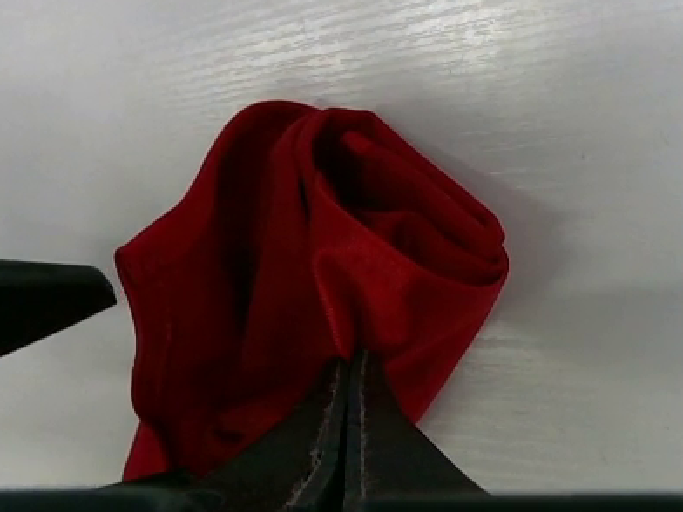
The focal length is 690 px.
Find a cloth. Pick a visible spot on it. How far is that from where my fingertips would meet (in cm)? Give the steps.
Where the fingertips would meet: at (353, 371), depth ≈ 14.9 cm
Cloth: at (317, 242), depth ≈ 14.4 cm
Forward = object depth − fingertip depth = 14.4 − 14.9 = -0.5 cm
Right of the fingertips ≈ -0.7 cm
Down from the fingertips ≈ -2.7 cm
Distance = √(forward² + right² + down²) = √((-0.5)² + (-0.7)² + (-2.7)²) = 2.8 cm
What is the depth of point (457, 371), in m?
0.193
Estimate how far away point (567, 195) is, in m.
0.168
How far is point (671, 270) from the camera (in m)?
0.163
